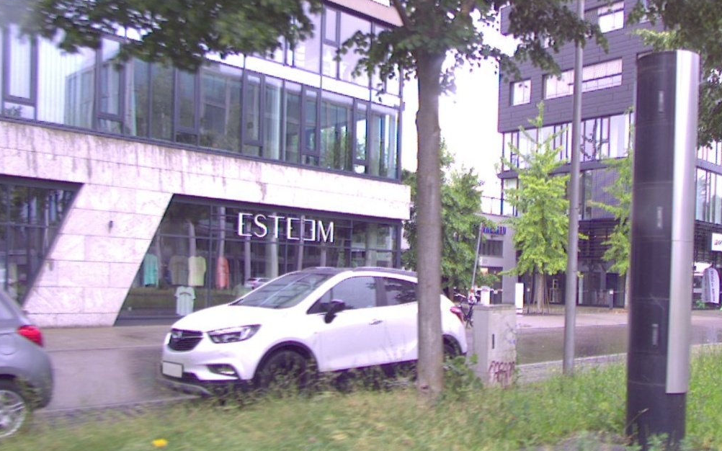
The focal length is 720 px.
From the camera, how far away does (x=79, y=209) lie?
1785 cm

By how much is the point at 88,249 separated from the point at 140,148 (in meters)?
2.81

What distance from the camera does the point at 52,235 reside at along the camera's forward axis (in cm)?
1758

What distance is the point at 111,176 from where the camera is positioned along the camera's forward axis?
18.3 m

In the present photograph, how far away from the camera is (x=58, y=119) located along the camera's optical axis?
59.3ft

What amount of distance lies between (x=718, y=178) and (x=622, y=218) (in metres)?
10.6

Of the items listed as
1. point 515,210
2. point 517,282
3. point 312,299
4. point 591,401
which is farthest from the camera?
point 515,210

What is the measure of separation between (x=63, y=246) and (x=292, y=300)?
1123cm

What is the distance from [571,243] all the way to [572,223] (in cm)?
27

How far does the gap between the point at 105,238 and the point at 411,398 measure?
522 inches

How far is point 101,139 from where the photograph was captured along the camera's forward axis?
18.3m

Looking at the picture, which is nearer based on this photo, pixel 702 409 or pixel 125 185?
pixel 702 409

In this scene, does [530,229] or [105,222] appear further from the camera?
[530,229]

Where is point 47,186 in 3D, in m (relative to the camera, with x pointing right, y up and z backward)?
(-7.34, 0.83, -17.60)

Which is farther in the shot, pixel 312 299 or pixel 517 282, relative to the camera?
pixel 517 282

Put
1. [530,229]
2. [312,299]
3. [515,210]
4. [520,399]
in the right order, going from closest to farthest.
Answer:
[520,399], [312,299], [530,229], [515,210]

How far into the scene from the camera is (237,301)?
30.2 ft

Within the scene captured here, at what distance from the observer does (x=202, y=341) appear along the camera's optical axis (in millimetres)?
7769

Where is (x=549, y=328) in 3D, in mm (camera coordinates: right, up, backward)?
(5963, -3122, -21993)

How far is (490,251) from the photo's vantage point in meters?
43.9

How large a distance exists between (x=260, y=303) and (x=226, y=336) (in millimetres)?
721

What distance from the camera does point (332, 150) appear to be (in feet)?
133

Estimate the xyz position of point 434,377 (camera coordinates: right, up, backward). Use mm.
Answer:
(733, -1436, -6898)
